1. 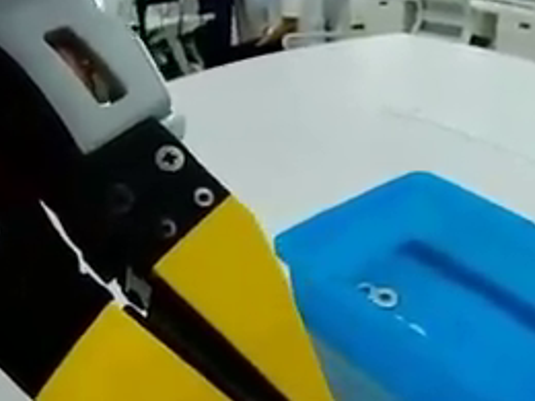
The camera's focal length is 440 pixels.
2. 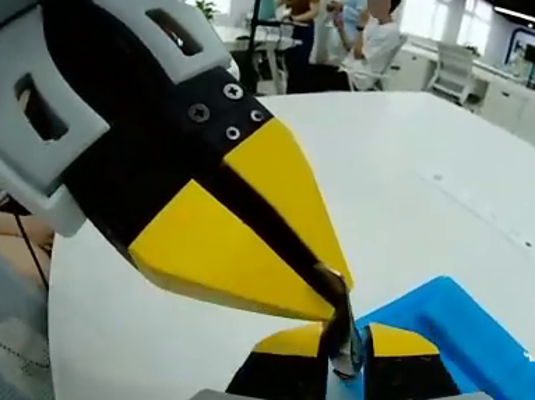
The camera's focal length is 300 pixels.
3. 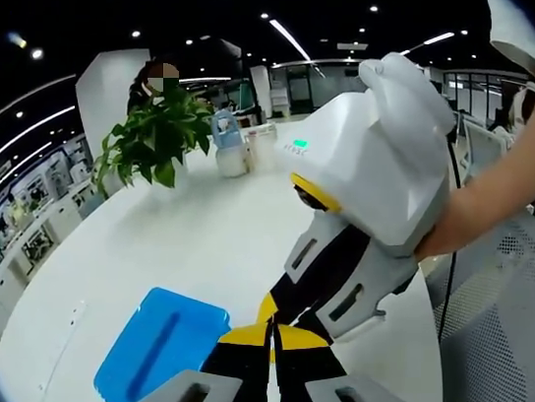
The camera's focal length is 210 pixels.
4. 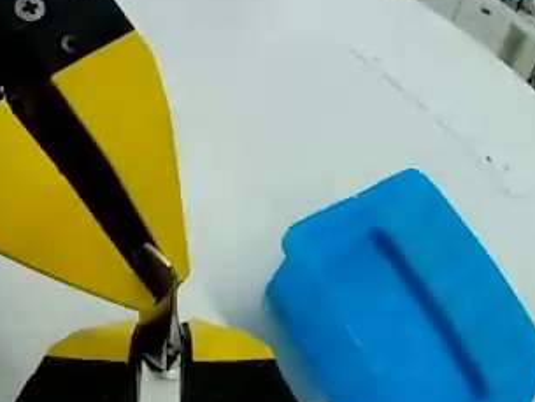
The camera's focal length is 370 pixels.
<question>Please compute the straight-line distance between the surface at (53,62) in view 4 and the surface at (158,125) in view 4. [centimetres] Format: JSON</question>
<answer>{"result_cm": 2.2}</answer>
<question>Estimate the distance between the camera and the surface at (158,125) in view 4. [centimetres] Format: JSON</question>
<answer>{"result_cm": 6.4}</answer>
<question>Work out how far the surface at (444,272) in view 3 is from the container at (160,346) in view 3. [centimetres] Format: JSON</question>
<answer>{"result_cm": 38.7}</answer>
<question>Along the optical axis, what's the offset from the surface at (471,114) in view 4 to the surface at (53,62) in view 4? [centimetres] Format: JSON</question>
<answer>{"result_cm": -41.0}</answer>
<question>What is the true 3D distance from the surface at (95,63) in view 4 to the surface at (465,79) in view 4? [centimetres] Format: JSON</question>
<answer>{"result_cm": 64.3}</answer>
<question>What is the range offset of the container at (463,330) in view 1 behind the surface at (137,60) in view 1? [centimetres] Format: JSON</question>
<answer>{"result_cm": 13.5}</answer>
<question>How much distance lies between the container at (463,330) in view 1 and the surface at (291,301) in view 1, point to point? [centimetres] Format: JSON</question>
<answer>{"result_cm": 18.7}</answer>
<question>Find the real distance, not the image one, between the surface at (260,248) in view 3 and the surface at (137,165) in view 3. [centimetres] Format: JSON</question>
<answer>{"result_cm": 39.8}</answer>
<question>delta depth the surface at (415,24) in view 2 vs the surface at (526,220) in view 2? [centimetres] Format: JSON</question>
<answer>{"result_cm": 344.7}</answer>
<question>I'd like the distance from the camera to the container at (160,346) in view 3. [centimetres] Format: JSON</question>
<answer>{"result_cm": 19.4}</answer>
